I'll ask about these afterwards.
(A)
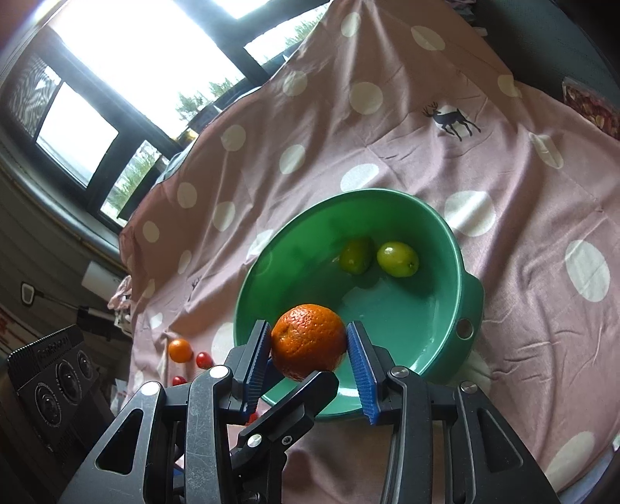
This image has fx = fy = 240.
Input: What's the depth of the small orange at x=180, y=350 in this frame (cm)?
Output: 36.0
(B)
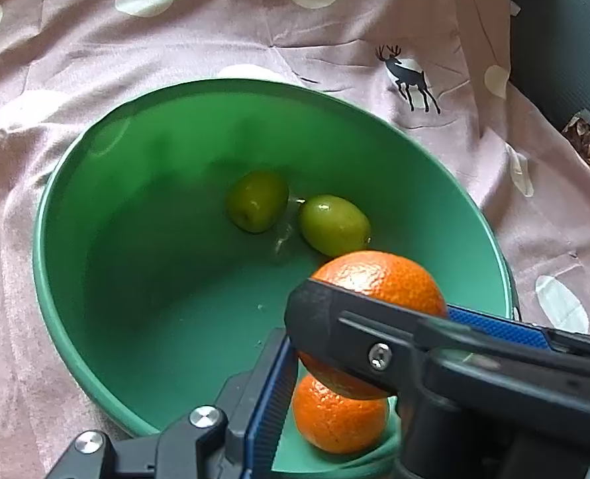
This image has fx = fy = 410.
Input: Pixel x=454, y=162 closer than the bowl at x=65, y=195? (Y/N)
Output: N
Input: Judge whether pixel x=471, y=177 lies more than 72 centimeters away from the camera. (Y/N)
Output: N
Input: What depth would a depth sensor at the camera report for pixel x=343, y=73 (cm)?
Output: 41.8
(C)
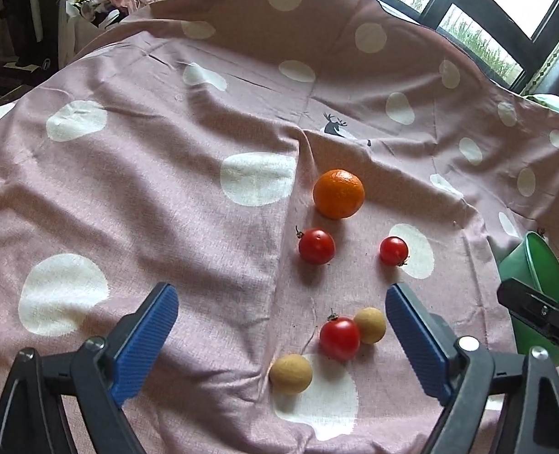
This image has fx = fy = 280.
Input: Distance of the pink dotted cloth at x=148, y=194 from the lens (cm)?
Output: 19.2
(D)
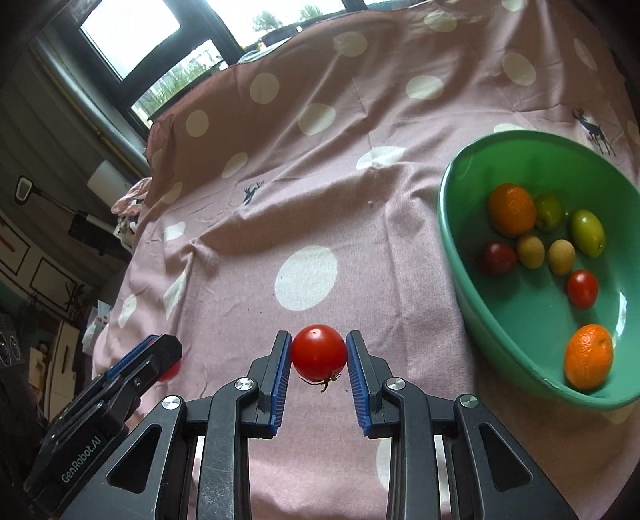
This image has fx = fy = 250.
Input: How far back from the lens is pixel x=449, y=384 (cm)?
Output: 11.5
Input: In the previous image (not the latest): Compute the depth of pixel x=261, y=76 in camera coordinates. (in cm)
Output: 38.2
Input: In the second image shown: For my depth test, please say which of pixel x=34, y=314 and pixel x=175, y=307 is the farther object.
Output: pixel x=175, y=307
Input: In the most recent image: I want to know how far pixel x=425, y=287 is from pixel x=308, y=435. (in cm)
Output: 13.8
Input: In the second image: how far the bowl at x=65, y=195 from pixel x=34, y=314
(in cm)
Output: 5.7
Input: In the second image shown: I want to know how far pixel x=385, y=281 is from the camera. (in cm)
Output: 11.6
